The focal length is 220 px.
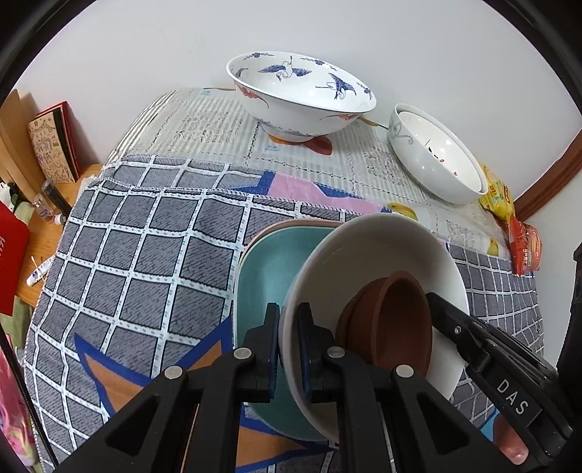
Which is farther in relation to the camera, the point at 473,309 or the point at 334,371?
the point at 473,309

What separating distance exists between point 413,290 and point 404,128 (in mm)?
226

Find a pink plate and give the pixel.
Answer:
[287,223]

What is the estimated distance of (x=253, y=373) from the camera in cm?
7.1

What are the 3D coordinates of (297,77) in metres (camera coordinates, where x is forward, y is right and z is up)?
(0.258, 0.015, 0.261)

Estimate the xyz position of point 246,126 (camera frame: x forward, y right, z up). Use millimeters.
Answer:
(252, -53, 163)

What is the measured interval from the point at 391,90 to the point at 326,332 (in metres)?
0.397

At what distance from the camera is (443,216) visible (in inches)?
10.08

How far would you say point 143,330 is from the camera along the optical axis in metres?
0.122

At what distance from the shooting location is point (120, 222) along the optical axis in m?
0.158

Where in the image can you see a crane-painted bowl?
[302,98]

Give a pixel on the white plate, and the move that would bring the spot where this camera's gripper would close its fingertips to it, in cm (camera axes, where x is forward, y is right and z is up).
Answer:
(367, 254), offset (-0.3, 4.8, 3.4)

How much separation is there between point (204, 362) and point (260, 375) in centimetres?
8.3

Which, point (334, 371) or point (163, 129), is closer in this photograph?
point (334, 371)

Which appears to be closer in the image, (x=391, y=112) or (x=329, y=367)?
(x=329, y=367)

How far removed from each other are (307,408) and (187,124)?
30.7cm

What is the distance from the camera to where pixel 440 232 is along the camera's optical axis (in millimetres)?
244

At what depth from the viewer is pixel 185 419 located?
2.08 inches

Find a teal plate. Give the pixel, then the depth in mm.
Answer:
(265, 276), 141 mm

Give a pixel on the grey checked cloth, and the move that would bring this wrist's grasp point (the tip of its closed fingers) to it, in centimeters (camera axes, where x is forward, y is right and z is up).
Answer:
(145,254), offset (2.0, -11.1, 3.4)

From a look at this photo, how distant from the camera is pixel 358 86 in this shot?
0.752 ft

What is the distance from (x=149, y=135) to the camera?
8.37 inches
